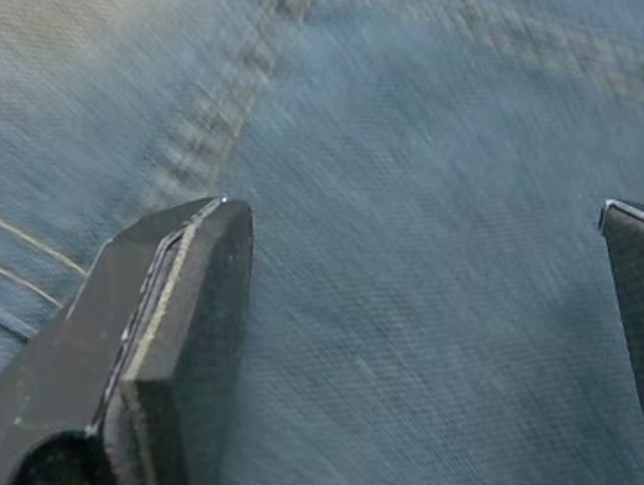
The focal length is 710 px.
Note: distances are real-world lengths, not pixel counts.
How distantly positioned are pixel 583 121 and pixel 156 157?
8.0cm

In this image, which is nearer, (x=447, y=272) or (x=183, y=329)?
(x=183, y=329)

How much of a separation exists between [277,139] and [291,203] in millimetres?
12

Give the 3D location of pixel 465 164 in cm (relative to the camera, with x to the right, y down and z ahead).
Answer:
(2.7, -1.4, 12.9)

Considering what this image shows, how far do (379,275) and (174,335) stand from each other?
5.0 cm

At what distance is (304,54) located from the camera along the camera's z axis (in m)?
0.136

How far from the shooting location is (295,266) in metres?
0.109

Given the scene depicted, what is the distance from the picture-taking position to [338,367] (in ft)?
0.334

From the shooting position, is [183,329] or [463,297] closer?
[183,329]

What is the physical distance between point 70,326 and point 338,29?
9.3 cm

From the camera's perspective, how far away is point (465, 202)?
0.125 m

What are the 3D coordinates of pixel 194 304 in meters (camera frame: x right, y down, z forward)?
(-0.012, 0.006, 0.068)

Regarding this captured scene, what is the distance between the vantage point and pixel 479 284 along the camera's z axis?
0.115 m

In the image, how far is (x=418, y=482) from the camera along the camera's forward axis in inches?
3.74

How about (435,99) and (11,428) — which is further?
(435,99)

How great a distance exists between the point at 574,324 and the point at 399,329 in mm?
26

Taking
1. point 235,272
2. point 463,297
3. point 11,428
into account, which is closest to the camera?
point 11,428

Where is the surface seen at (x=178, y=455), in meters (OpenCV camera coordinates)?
(-0.013, 0.019, 0.064)

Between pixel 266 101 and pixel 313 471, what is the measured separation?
0.061 m

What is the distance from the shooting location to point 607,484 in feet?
0.313

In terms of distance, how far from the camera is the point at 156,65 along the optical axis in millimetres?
131

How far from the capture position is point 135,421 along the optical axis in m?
0.062

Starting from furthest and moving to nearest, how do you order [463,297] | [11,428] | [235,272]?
[463,297] → [235,272] → [11,428]
